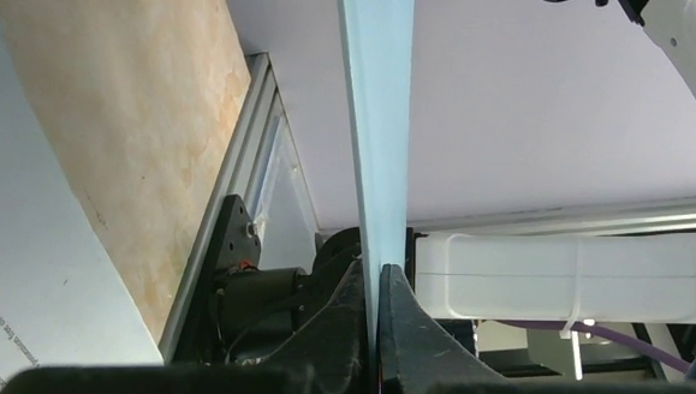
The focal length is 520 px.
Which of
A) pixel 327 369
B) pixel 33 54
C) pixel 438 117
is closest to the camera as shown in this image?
pixel 327 369

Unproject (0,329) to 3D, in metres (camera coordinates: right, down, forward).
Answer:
(-0.117, 0.045, 0.179)

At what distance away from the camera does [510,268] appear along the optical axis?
32.7cm

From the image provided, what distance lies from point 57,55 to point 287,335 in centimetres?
20.9

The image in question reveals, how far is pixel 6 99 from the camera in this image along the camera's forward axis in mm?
177

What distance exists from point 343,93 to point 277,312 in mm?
344

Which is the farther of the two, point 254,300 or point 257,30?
point 257,30

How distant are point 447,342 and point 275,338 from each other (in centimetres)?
27.8

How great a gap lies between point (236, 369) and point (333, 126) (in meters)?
0.627

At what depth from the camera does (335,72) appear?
0.606 metres

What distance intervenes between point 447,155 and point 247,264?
0.346 metres

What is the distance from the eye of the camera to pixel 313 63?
1.965ft

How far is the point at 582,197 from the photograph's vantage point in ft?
2.299

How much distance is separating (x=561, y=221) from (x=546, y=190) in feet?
0.177

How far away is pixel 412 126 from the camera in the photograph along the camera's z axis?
646mm

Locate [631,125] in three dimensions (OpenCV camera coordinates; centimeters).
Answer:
(35.1, -8.8, 62.2)

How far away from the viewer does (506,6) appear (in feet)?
1.777

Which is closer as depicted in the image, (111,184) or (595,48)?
(111,184)

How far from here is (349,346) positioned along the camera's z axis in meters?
0.085

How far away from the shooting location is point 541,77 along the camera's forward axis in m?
0.590

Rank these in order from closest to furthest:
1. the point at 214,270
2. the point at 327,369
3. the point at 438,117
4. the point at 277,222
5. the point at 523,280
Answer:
the point at 327,369
the point at 523,280
the point at 214,270
the point at 277,222
the point at 438,117

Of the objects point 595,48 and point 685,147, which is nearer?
point 595,48

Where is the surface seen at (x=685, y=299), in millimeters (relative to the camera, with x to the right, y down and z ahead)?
(206, 63, 302)
